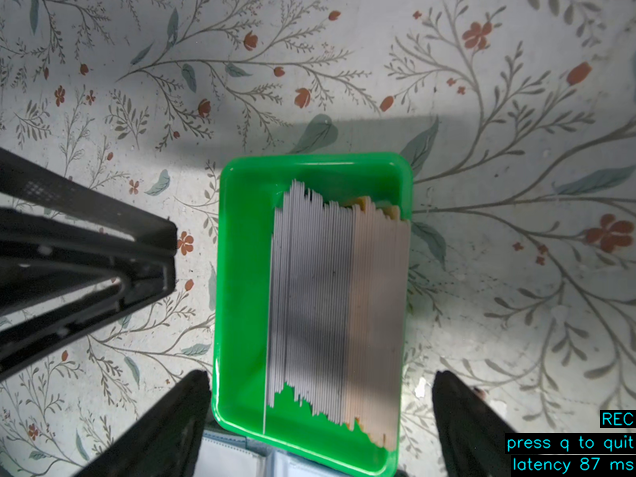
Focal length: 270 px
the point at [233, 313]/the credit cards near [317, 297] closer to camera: the credit cards near [317, 297]
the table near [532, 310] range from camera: 12.7 cm
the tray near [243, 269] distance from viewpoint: 14.7 cm
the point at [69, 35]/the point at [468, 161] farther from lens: the point at [69, 35]
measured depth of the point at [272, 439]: 13.2 cm
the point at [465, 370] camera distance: 13.8 cm
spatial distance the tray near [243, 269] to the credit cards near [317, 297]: 5.3 cm
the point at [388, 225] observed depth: 10.3 cm
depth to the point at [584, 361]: 12.0 cm
